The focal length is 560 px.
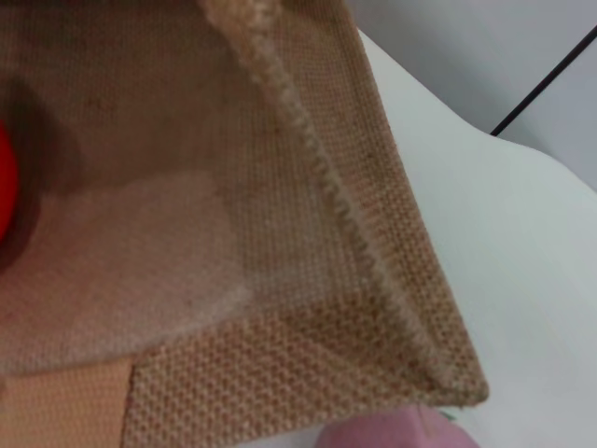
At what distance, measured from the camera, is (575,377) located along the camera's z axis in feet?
0.825

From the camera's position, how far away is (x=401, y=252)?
142 mm

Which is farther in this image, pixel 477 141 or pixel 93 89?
pixel 477 141

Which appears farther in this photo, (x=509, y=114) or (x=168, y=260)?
(x=509, y=114)

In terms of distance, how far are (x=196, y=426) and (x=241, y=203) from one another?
6.6cm

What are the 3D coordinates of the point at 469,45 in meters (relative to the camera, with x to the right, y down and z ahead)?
(0.090, -0.098, 0.310)

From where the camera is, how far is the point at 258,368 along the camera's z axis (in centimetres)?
13.1

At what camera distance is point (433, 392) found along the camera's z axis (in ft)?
0.369

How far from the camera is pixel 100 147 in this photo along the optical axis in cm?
20.9

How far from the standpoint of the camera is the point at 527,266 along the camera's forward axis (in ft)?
0.891

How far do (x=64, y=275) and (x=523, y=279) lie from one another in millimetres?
199

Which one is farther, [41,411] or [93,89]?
[93,89]

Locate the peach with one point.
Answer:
[392, 435]

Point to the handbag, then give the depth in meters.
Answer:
(308,281), 0.141 meters

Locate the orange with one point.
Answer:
[6, 191]

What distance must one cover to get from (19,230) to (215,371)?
0.106 meters

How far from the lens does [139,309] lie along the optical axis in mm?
157

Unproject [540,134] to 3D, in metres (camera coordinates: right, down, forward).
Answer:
(0.129, -0.049, 0.312)

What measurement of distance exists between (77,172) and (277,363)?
119 millimetres

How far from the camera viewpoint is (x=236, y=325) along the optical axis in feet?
0.463
